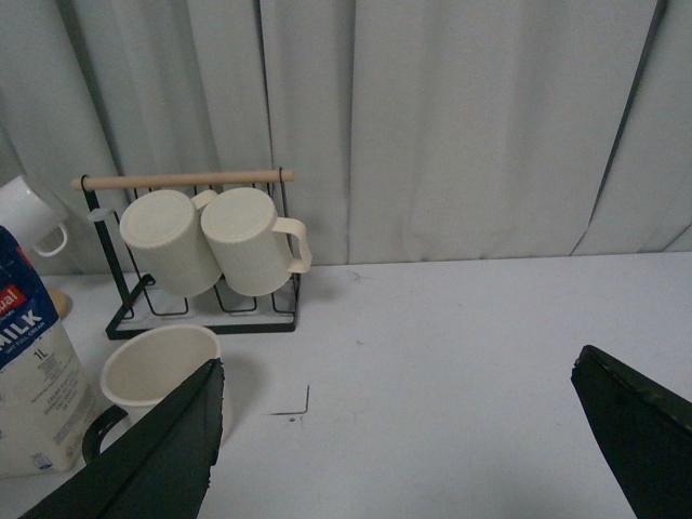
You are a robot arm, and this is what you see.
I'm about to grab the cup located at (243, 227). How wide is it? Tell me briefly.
It's about 8.8 centimetres across.
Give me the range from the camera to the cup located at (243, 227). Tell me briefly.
It's 41.3 centimetres away.
